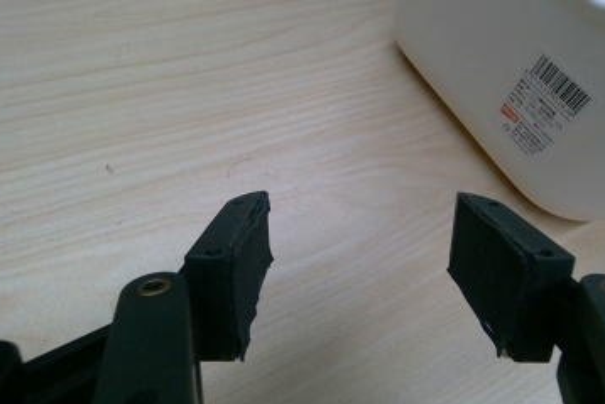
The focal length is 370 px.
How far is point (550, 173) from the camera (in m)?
0.15
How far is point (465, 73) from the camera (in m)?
0.17
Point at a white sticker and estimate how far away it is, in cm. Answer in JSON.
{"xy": [546, 102], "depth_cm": 14.0}
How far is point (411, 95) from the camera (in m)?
0.21
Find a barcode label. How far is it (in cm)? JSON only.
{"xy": [546, 71], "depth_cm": 13.5}
